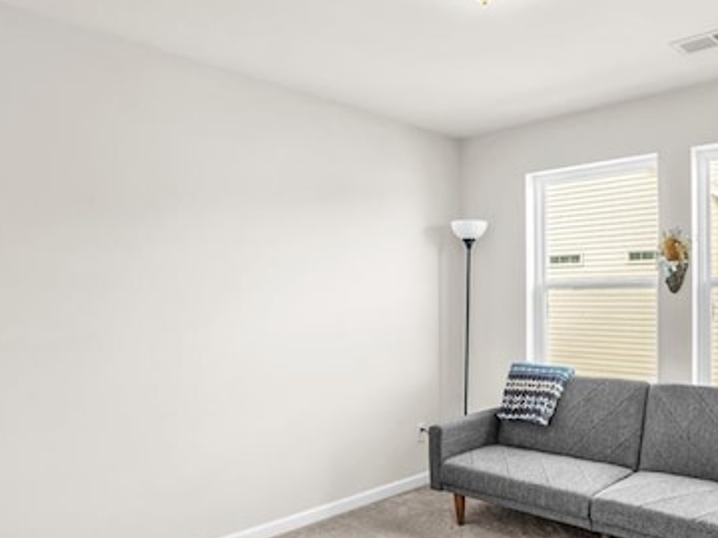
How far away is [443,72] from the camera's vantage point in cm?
347

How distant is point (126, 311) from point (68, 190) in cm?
59

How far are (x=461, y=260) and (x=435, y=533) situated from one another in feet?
6.54

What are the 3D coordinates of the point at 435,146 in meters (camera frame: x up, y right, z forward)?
(0.87, 0.56, 4.65)

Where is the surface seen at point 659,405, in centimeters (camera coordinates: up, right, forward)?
(-75, 164, 338)

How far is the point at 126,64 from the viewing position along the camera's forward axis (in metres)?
3.15

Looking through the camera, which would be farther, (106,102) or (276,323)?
(276,323)

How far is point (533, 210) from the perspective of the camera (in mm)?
4420

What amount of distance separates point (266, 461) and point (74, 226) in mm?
1564

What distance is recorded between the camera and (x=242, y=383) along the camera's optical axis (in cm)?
350

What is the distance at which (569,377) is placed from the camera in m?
3.83

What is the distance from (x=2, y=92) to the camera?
2.80 metres

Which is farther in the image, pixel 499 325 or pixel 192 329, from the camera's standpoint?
pixel 499 325

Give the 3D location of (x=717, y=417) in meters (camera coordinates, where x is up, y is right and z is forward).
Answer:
(-0.76, 1.83, 3.13)

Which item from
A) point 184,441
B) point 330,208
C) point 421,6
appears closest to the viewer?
point 421,6

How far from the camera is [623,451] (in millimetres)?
3427

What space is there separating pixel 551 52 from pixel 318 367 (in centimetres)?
214

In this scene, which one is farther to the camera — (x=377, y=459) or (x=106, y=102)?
(x=377, y=459)

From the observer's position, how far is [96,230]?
302cm

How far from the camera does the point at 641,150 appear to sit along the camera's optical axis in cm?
378

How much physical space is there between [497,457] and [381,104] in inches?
87.7

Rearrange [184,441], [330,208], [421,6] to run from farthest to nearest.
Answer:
1. [330,208]
2. [184,441]
3. [421,6]

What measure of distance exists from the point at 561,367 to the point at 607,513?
1.19 m
